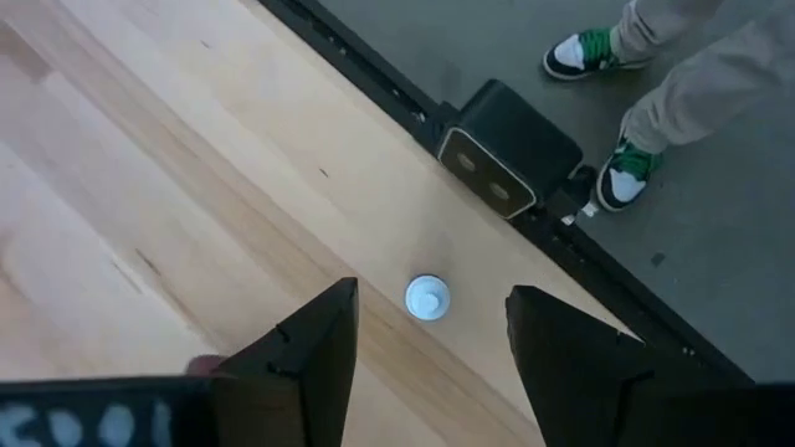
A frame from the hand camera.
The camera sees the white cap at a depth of 190 mm.
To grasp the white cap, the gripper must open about 21 mm.
